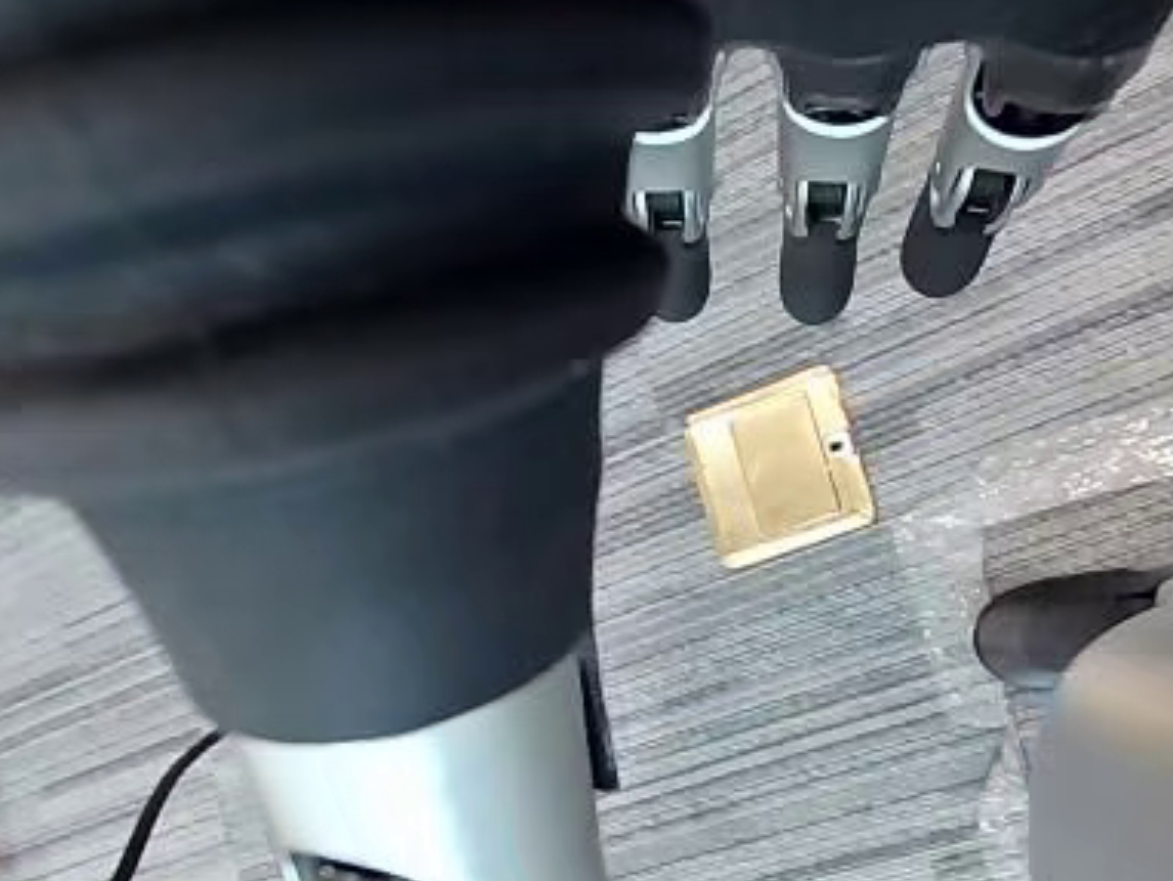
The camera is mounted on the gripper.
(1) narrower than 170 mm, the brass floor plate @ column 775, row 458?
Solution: yes
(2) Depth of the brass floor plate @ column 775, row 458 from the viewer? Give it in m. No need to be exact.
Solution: 0.64
